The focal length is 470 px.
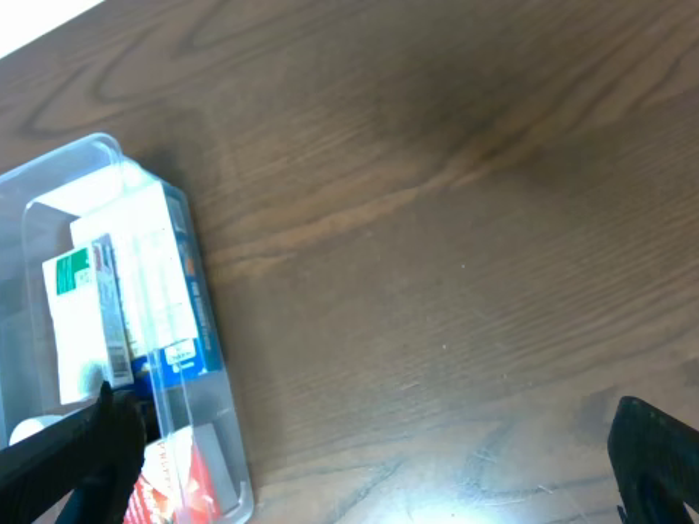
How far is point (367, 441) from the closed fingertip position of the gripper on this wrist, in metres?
0.284

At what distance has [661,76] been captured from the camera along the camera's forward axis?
339 millimetres

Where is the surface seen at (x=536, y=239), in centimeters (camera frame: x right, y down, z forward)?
(14.1, -1.7, 34.7)

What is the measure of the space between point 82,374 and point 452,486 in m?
0.291

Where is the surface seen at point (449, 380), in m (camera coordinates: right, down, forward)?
(0.075, 0.088, 0.349)

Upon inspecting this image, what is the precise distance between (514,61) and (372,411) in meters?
0.300

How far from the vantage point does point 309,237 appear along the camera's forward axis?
15.76 inches

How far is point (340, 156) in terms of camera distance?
404mm

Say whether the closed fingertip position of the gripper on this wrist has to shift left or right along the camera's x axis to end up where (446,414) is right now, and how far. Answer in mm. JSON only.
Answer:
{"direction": "right", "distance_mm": 67}

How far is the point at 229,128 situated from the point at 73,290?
0.623ft

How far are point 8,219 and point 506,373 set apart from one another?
408 mm

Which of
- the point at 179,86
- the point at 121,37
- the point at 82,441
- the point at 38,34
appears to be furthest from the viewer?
the point at 38,34

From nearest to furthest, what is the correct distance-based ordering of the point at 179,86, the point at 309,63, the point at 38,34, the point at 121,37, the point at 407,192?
the point at 407,192 → the point at 309,63 → the point at 179,86 → the point at 121,37 → the point at 38,34

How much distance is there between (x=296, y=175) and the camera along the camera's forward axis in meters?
0.413

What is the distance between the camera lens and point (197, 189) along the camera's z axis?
0.440 metres

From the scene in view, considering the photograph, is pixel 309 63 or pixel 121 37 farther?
pixel 121 37

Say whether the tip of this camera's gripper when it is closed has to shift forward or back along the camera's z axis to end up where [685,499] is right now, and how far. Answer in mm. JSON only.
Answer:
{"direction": "back", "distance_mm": 25}

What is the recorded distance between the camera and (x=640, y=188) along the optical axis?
1.086 feet

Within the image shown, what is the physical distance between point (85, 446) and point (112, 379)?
1.057ft

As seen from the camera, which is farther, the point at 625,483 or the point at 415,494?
the point at 415,494

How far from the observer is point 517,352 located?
13.30 inches

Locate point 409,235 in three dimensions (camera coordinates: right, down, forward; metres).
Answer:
(0.049, -0.022, 0.375)

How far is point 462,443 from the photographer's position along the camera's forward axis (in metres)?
0.339

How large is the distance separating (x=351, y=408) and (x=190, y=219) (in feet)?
0.721

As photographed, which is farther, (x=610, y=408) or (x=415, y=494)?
(x=415, y=494)

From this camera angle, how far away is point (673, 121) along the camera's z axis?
331 millimetres

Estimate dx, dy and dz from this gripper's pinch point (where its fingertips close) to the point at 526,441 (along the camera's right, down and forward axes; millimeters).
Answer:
(120, 93, 232)
